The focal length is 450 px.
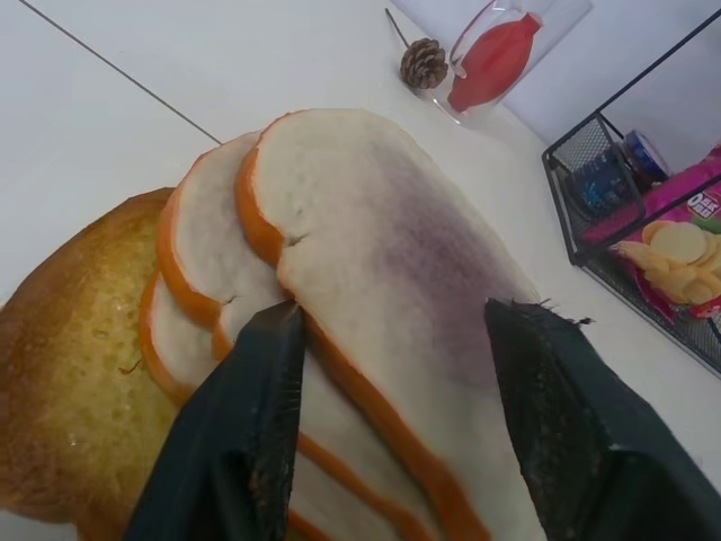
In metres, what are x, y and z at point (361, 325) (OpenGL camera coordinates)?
(0.000, -0.011, -0.097)

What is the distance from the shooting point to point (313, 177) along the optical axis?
0.380 feet

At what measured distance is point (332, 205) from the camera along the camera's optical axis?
0.113 m

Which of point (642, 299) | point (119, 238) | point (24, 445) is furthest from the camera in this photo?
point (642, 299)

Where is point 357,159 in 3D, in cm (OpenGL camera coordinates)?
(-0.1, 3.4, -13.2)

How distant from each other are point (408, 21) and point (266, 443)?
507 mm

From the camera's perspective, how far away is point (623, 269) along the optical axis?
39.5cm

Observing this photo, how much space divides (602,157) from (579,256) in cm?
12.2

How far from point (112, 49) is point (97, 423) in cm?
16.9

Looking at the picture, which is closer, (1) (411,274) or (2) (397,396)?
(2) (397,396)

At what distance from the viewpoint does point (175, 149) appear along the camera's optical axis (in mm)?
178

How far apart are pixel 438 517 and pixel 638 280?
38.2 cm

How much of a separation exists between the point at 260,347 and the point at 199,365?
0.084 ft

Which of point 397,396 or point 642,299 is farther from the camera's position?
point 642,299

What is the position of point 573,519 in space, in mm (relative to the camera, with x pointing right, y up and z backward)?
(32, -37, -67)

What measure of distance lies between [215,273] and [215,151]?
0.131 ft

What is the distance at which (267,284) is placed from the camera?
0.103m

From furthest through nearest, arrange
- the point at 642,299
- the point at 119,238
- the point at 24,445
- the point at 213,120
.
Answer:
the point at 642,299 → the point at 213,120 → the point at 119,238 → the point at 24,445

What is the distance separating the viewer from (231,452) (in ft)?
0.197

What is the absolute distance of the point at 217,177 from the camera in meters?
0.115

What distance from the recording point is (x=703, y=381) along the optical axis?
418mm

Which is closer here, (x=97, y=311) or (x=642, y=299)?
(x=97, y=311)

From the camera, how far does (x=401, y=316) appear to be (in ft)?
0.339
